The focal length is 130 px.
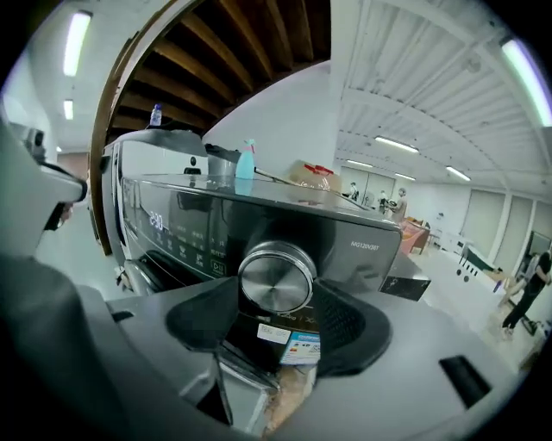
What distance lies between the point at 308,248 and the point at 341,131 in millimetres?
4375

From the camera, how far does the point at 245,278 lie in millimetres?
96

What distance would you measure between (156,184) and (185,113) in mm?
1824

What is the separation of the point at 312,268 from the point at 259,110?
1848 mm

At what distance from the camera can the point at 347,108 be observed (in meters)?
2.03

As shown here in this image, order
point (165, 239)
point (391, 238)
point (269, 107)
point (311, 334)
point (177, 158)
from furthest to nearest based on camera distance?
point (269, 107) → point (177, 158) → point (165, 239) → point (311, 334) → point (391, 238)

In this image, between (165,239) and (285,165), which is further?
(285,165)

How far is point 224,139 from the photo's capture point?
59.82 inches

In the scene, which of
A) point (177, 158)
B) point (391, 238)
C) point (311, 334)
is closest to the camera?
point (391, 238)

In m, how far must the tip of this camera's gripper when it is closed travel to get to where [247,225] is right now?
0.05

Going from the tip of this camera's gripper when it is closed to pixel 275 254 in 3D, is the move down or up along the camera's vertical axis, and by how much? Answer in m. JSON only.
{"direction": "up", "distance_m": 0.027}

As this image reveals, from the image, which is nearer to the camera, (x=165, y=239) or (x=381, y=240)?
(x=381, y=240)

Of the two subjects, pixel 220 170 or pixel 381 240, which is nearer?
pixel 381 240

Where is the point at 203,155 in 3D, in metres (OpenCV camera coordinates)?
(-0.455, -0.392, 0.713)

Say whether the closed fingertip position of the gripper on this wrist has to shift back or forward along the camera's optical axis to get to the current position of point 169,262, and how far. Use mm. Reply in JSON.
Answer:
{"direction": "forward", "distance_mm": 37}

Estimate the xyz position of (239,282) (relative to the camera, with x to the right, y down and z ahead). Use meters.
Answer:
(-0.030, 0.052, 0.097)

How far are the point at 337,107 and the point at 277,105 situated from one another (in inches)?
34.14

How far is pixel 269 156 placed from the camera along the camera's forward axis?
1.53 m

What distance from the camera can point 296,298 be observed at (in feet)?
0.29

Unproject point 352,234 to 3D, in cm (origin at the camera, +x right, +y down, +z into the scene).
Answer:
(5.9, 1.3, 9.2)

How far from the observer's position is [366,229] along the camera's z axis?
9.9 cm

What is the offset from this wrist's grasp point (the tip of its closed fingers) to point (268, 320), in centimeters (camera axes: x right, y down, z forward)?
(-0.1, 5.8, 1.2)

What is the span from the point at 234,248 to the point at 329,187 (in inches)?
33.99

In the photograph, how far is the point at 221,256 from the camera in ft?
0.39

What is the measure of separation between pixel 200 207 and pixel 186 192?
0.03m

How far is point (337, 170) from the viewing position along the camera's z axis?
5941 mm

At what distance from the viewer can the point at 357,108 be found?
1.91m
